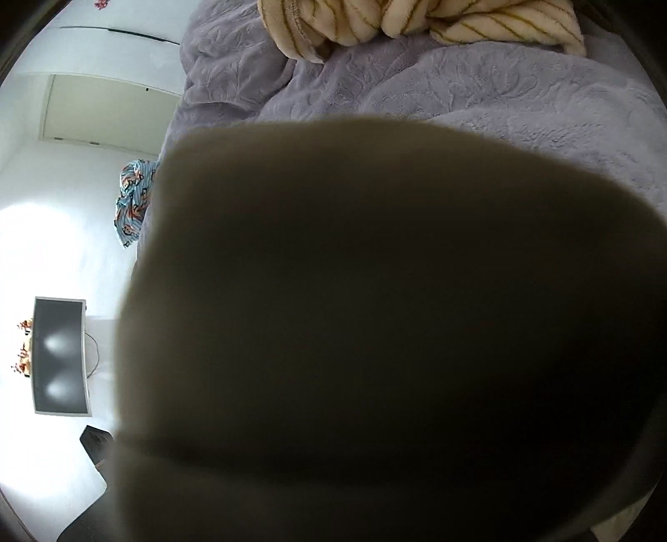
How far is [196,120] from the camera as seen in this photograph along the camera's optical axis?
354 mm

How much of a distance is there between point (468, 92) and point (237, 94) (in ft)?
1.15

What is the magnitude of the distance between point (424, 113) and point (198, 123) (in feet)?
1.36

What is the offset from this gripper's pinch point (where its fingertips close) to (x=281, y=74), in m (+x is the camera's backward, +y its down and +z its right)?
(-0.151, -0.345, -0.070)

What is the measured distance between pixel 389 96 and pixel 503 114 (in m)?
0.09

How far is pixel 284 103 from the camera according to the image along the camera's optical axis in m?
0.27

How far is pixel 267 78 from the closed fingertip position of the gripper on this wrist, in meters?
0.38

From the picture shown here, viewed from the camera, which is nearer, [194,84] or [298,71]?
[298,71]

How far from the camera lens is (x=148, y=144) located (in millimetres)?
1916

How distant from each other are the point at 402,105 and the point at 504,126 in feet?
0.26

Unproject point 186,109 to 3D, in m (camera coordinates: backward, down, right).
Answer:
(-0.347, -0.334, -0.270)

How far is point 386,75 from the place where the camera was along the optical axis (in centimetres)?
15.7

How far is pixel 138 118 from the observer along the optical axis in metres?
1.59

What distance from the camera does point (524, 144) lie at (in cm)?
9.0

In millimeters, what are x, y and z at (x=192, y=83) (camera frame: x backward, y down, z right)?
(-306, -361, -244)

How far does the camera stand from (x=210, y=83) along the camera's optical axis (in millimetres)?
293

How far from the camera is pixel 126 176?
800mm

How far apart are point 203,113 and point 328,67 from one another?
0.27 m

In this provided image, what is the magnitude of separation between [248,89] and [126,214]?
0.95m

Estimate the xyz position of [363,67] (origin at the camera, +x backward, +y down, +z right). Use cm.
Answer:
(-17.1, -19.8, 3.3)

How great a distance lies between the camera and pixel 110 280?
1.37 m
